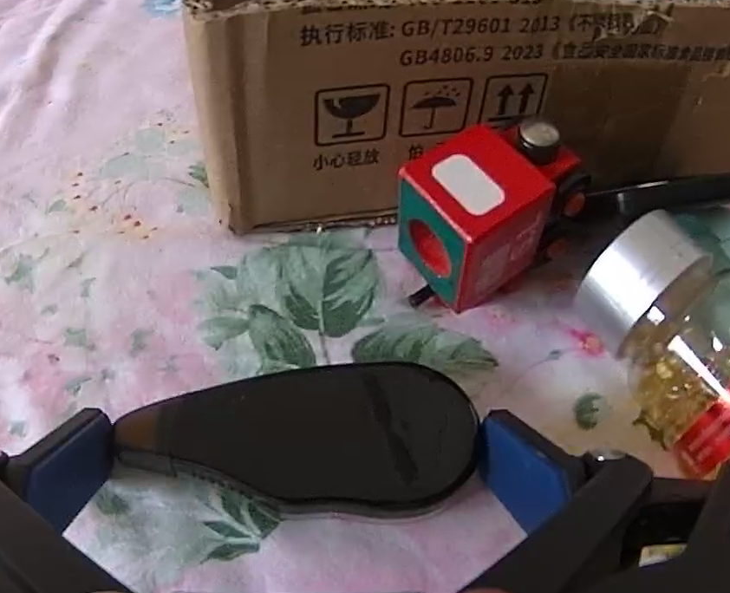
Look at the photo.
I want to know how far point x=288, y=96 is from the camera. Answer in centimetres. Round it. approx. 16 centimetres
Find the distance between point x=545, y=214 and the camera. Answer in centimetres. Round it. approx. 16 centimetres
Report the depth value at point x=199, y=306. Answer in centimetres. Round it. approx. 18 centimetres
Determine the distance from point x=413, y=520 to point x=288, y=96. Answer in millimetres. approx. 107 millimetres
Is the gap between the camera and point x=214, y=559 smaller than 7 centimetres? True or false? false
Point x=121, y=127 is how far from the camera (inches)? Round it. approx. 9 inches
